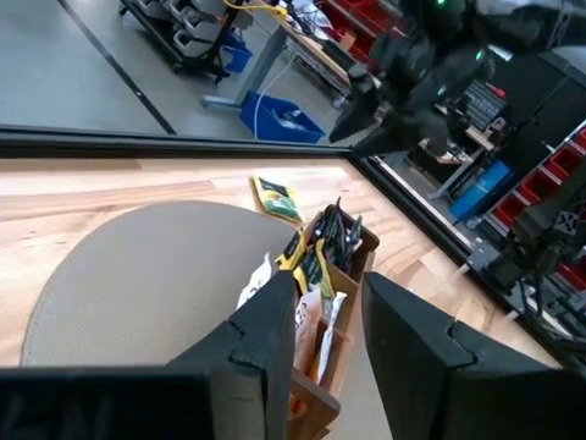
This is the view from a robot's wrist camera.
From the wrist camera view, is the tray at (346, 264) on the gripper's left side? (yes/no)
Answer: No
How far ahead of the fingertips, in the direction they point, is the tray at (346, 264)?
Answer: 10.2 in
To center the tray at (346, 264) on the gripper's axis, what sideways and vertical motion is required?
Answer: 1.6 in right, then 4.6 in down
